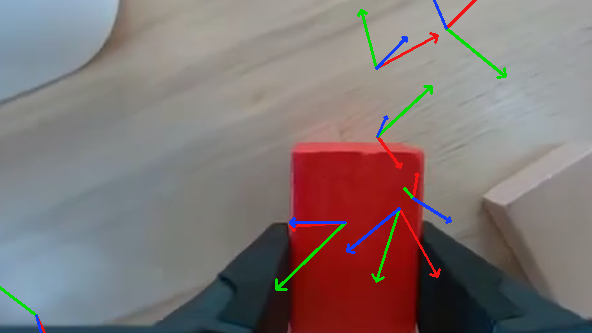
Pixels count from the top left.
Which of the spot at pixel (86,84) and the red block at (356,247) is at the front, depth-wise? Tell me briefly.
the red block at (356,247)

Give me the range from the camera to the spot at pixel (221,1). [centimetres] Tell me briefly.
I'd say 11.6 centimeters.

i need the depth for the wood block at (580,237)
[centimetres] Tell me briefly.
It's 10.3 centimeters away.

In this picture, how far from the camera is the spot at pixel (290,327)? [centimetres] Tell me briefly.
Somewhere near 9.4 centimeters.

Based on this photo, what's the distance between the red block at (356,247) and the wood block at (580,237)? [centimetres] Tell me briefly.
The distance is about 6.0 centimeters.

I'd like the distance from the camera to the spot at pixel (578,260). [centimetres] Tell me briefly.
The spot at pixel (578,260) sits about 10.4 centimeters away.

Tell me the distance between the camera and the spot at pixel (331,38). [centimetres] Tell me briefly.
Roughly 11.5 centimeters from the viewpoint.

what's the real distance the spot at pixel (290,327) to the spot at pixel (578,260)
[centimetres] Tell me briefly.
Best guess: 7.5 centimeters.

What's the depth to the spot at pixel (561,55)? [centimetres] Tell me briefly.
Looks like 11.2 centimeters.

